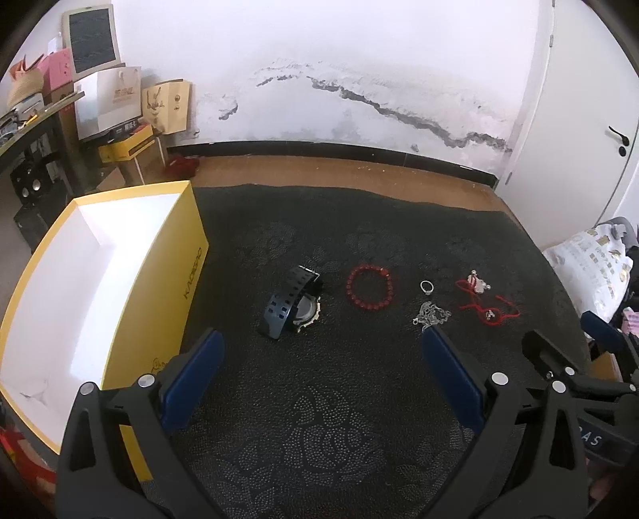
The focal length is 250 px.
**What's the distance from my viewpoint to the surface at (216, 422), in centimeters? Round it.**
It's about 18 cm away.

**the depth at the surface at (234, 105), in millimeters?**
I'd estimate 1236 mm.

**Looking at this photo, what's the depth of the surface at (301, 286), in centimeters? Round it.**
Its depth is about 22 cm.

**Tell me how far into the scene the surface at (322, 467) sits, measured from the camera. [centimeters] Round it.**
Its depth is about 16 cm.

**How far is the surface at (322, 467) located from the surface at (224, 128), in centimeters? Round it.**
My estimate is 170 cm.

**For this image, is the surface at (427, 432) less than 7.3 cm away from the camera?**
no

